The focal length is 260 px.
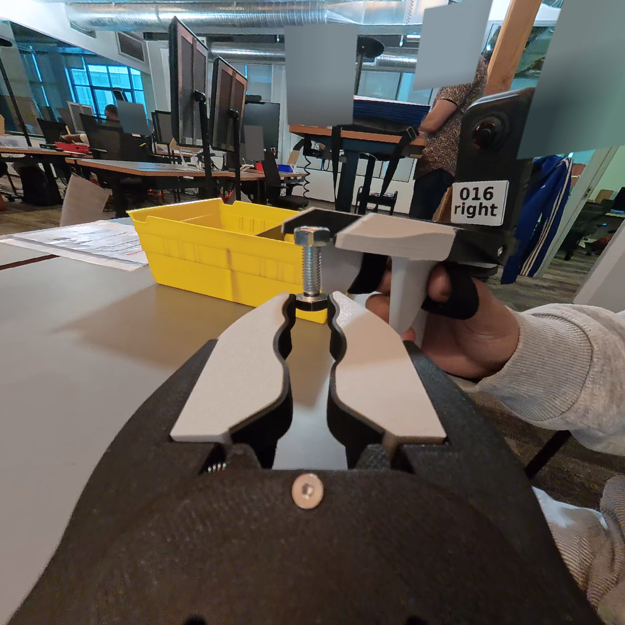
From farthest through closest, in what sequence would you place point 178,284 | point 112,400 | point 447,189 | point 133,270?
1. point 447,189
2. point 133,270
3. point 178,284
4. point 112,400

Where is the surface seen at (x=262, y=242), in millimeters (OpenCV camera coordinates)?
(-58, -80, 300)

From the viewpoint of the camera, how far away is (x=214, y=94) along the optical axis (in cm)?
107.7

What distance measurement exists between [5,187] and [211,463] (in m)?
6.069

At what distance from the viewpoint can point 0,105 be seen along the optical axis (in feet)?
13.146

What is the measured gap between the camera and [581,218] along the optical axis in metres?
3.653

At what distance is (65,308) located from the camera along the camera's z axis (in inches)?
12.32

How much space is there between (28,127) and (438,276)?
6823 mm

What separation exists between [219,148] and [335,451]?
1412 mm

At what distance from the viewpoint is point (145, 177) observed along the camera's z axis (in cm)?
201.3

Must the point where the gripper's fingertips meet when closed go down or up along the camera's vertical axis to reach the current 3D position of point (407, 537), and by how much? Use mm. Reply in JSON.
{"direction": "down", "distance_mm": 47}

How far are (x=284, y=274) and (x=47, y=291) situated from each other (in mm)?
313

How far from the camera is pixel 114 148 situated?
2700 millimetres

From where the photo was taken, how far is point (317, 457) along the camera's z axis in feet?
0.620

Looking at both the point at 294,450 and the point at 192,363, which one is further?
the point at 294,450

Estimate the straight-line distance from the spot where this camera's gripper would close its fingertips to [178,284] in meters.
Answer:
0.306

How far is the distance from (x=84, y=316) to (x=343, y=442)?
357mm

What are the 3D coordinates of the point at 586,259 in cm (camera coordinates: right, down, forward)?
(431.2, -82.8, 412.8)

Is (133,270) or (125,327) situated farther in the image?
(133,270)

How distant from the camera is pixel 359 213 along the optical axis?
8.136ft

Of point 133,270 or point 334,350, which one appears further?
point 133,270

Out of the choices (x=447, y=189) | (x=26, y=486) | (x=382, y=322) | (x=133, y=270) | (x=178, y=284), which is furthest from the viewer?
(x=447, y=189)

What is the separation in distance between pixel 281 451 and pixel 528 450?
1342mm

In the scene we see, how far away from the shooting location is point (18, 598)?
0.117 metres

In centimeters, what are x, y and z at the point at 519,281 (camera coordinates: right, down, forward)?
(233.9, -35.1, 296.0)

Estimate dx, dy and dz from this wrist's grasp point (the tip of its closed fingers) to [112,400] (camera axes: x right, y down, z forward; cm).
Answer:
(-16.0, 8.0, 6.7)

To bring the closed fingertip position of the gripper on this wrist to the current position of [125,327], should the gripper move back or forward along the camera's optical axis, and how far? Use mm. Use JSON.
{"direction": "forward", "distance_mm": 150}
